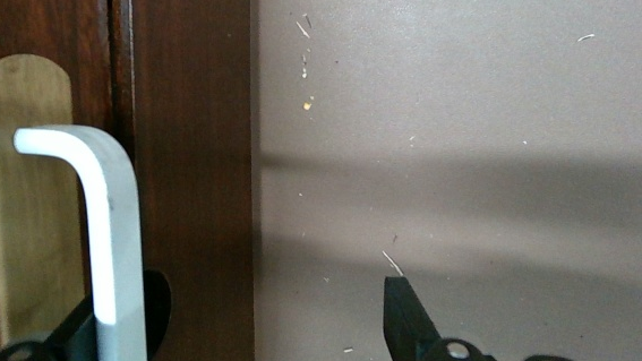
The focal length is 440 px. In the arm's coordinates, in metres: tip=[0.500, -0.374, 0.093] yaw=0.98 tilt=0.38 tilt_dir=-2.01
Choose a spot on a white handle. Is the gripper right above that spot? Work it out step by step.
White handle: at (111, 231)
Going straight down, the gripper lands at: (329, 204)
Offset right in the image ~ -0.017 m
Offset up in the image ~ 0.039 m (as if seen from straight overhead; perspective puts the point's pixel below the landing spot)
Image right, in the arm's axes = (cos(yaw), sin(yaw)) = (cos(0.98), sin(0.98)) = (0.557, 0.830)
Image up, in the arm's axes = (-sin(yaw), cos(yaw)) = (-0.830, 0.557)
Move = offset right * image right + offset up * image up = -0.017 * (0.557, 0.830) + 0.039 * (-0.830, 0.557) = (-0.042, 0.008) m
Target = tip + move = (0.500, -0.374) + (-0.042, 0.008) = (0.458, -0.366) m
Length of the move = sqrt((-0.042)**2 + 0.008**2) = 0.043 m
Lined up (within 0.02 m)? 0.043 >= 0.02, so no
